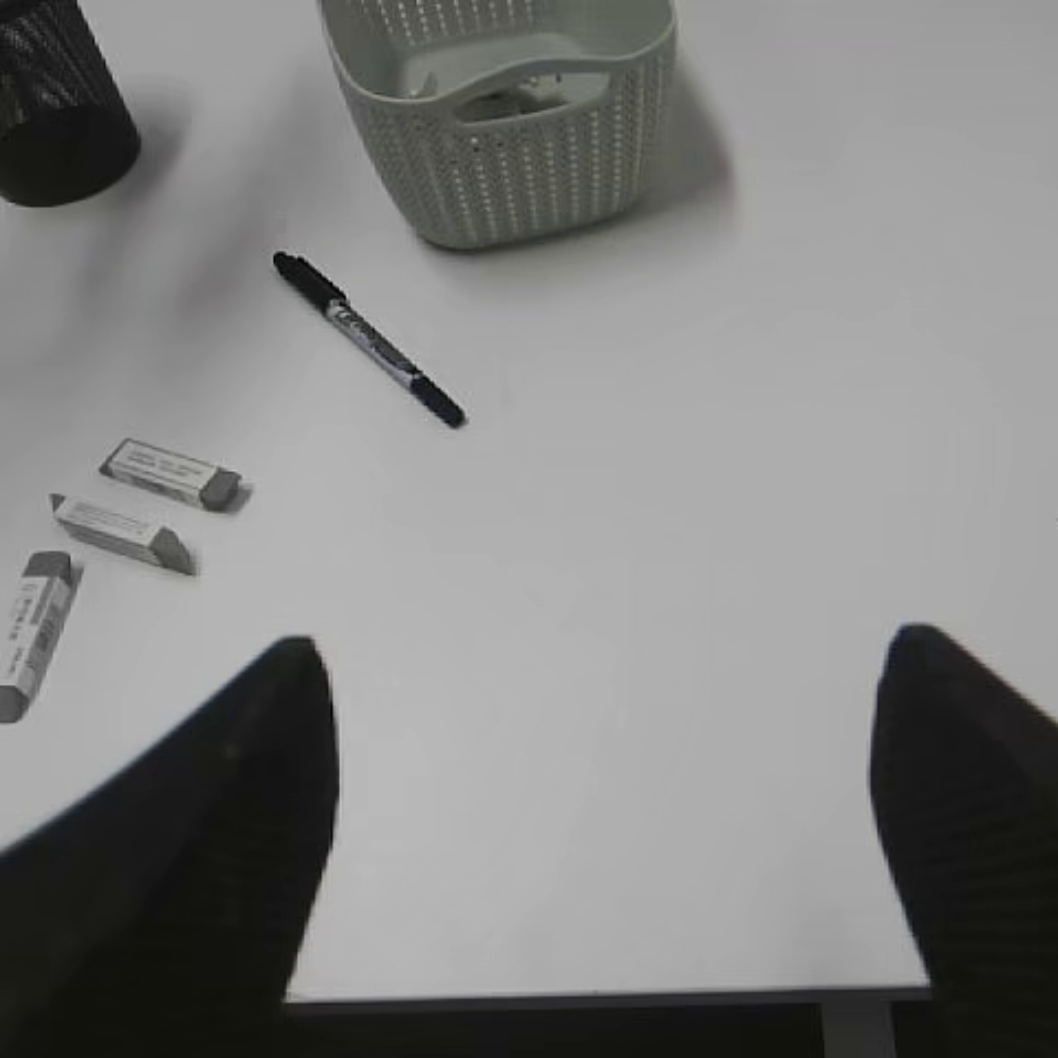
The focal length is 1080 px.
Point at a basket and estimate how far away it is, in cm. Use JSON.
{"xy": [510, 115], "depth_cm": 49.7}
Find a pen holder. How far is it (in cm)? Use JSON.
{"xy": [14, 67], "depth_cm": 50.0}
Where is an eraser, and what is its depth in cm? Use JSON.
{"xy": [186, 479], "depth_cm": 42.8}
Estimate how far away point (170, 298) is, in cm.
50.8
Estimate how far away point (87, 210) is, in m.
0.551
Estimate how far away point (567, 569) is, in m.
0.404
